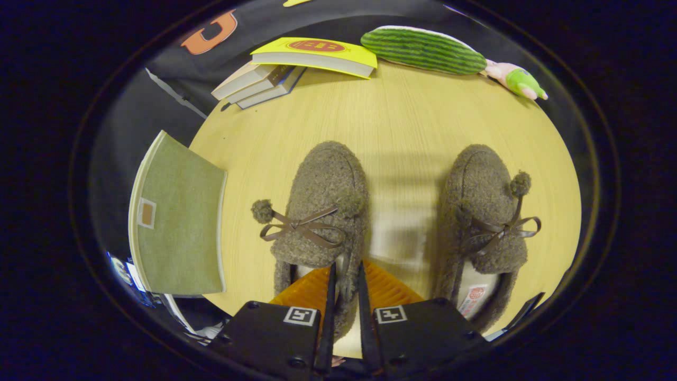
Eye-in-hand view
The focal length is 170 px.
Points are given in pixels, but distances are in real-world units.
Q: Length of the straight line joining the spot at (431, 283) and the spot at (415, 207)? No need to be exact.
A: The distance separating the spot at (431, 283) and the spot at (415, 207) is roughly 10 cm.
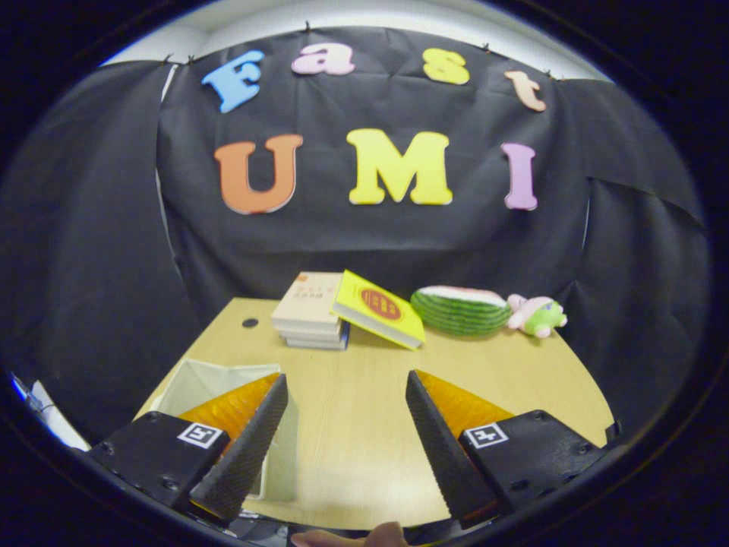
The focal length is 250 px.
Q: Length of the straight line joining the spot at (210, 278) and the spot at (421, 464)? No need to be exact.
A: The distance separating the spot at (210, 278) and the spot at (421, 464) is roughly 103 cm.
